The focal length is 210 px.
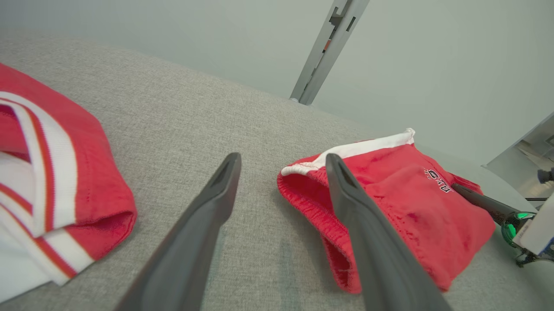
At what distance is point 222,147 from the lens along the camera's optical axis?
0.193 metres

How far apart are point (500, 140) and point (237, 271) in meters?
1.208

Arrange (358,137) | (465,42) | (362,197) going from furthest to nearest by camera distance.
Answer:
(465,42) > (358,137) > (362,197)

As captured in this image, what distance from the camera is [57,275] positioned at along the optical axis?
0.091 meters

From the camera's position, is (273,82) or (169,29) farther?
(273,82)

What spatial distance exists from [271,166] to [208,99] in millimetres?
115

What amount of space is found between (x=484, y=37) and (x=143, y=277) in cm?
88.3

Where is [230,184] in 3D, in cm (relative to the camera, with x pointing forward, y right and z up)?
(8.3, -1.9, -1.4)

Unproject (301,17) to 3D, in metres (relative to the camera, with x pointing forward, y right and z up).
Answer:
(0.507, 0.057, 0.322)

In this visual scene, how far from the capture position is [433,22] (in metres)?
0.535

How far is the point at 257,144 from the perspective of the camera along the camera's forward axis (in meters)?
0.215

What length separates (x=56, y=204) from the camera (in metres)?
0.095

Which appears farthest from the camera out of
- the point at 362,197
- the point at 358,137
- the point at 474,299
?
the point at 358,137

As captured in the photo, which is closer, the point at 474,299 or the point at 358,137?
the point at 474,299

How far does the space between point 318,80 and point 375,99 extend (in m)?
0.206

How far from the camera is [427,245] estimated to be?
6.72 inches

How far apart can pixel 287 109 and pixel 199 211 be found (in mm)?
257

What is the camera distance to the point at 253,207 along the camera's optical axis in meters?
0.160

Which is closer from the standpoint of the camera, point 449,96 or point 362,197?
point 362,197

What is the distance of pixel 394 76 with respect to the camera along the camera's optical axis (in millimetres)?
627

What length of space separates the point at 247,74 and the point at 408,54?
45.8cm

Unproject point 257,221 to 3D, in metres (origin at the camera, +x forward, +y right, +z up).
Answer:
(0.153, -0.014, -0.052)

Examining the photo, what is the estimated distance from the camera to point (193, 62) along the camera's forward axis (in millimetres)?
554
